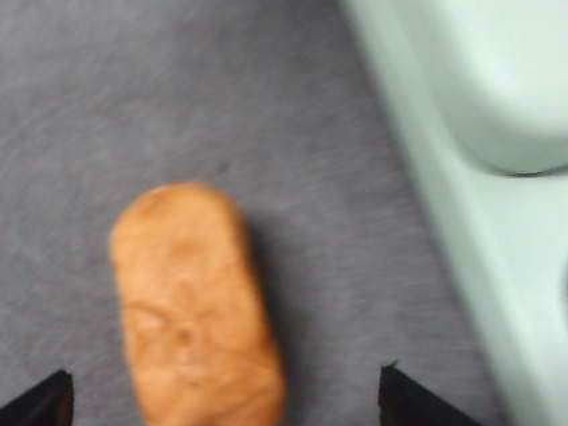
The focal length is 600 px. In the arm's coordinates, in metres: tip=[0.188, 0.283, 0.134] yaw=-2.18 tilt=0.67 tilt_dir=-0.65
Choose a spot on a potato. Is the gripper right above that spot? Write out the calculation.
Potato: pixel (195, 313)
Spot straight below the gripper: (219, 403)
Error right in the picture ≈ -0.008 m
Error up in the picture ≈ 0.027 m
Picture right, in the arm's axes = (cos(yaw), sin(yaw)) = (cos(-2.18), sin(-2.18)) = (-0.572, -0.820)
Picture up, in the arm's axes = (-sin(yaw), cos(yaw)) = (0.820, -0.572)
Move = error right × picture right + error up × picture up = -0.008 × (-0.572, -0.820) + 0.027 × (0.820, -0.572) = (0.027, -0.009) m
Goal = tip + move = (0.188, 0.283) + (0.027, -0.009) = (0.215, 0.274) m
Distance to move = √(0.027² + (-0.009)²) = 0.028 m
Lined up (within 0.02 m)? 0.028 ≥ 0.02, so no
